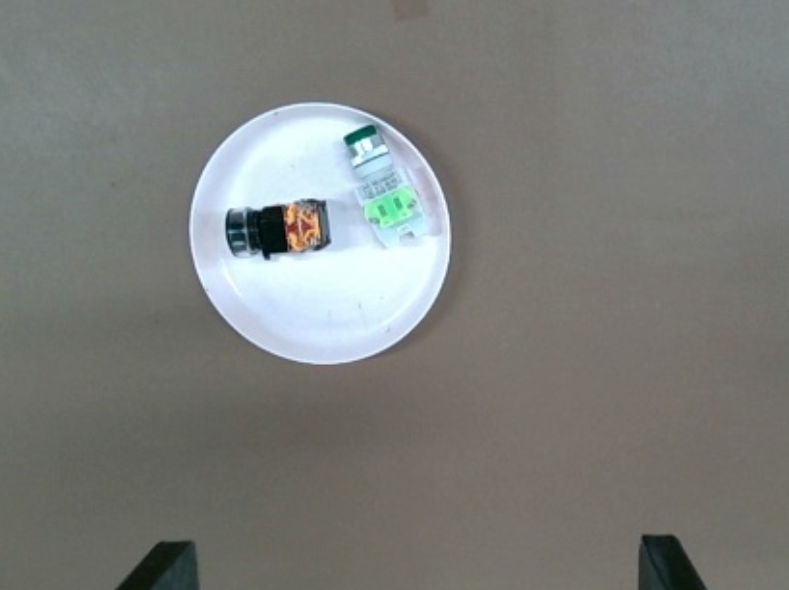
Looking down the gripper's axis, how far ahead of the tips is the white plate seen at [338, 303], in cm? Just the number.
38.7
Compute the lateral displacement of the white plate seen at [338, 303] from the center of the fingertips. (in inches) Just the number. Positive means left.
3.4
